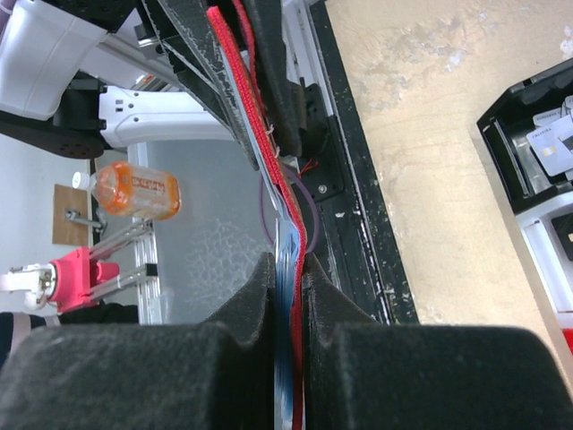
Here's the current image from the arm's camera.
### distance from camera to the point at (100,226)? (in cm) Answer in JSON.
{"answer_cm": 257.3}

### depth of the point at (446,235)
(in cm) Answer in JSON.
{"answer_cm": 44.9}

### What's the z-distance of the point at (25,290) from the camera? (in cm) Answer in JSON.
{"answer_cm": 87.4}

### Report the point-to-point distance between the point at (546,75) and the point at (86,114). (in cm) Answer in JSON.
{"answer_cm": 49.8}

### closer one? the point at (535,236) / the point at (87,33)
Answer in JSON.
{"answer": "point at (87,33)"}

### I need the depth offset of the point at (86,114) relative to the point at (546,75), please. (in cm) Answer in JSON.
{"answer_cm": 7.5}

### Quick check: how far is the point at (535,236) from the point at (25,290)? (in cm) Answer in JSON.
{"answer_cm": 107.0}

